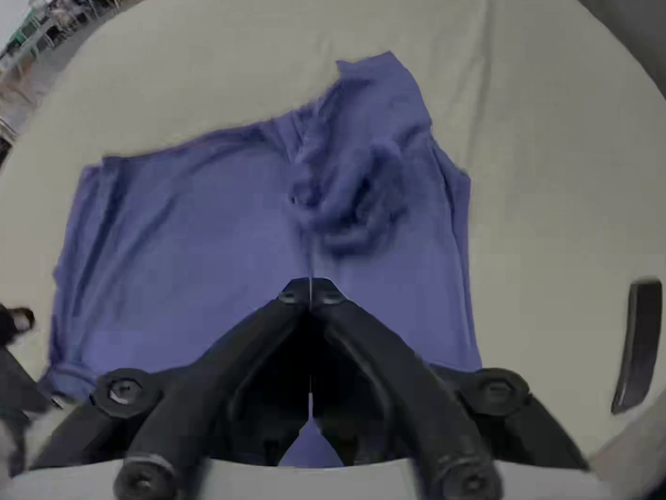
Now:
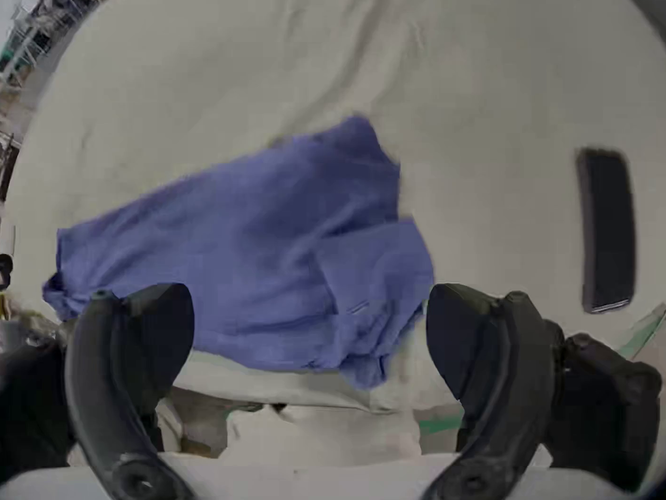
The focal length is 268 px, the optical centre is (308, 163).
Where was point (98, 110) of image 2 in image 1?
[100, 139]
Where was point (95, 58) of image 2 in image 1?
[102, 68]
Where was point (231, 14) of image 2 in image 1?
[284, 62]
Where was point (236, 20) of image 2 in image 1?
[292, 72]
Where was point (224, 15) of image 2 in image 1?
[274, 61]
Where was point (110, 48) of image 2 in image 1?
[122, 61]
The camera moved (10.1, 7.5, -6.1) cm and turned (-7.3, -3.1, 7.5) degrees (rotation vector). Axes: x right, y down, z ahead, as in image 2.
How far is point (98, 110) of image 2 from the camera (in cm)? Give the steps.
Same point in image 1: (100, 139)
Lens distortion: too large to triangulate
Depth by eye ≈ 49.3 cm
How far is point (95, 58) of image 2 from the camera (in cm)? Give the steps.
Same point in image 1: (102, 68)
Lens distortion: too large to triangulate
Depth by eye ≈ 68.3 cm
